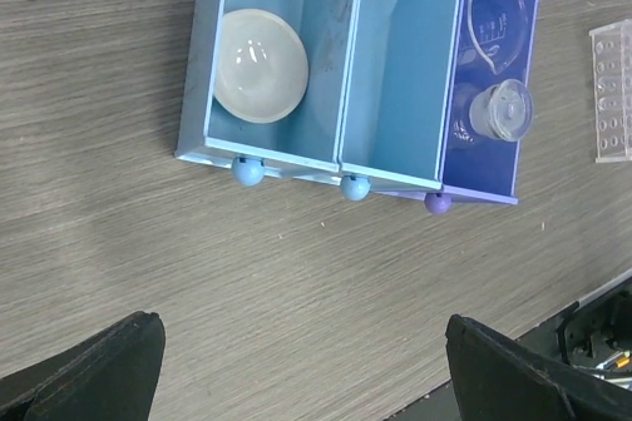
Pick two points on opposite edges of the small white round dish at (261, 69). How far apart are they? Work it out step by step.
Actual size ≈ 6.6 cm
Opposite edges: (256, 123), (269, 12)
Size in pixels = √((269 − 256)² + (123 − 12)²) = 112 px
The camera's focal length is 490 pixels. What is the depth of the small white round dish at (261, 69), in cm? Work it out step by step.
Depth = focal length × actual size ÷ size in pixels = 490 × 6.6 ÷ 112 = 28.9 cm
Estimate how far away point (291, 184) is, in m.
0.341
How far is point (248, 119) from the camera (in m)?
0.292
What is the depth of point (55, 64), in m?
0.263
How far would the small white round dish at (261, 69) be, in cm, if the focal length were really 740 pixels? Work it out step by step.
Depth = focal length × actual size ÷ size in pixels = 740 × 6.6 ÷ 112 = 43.6 cm
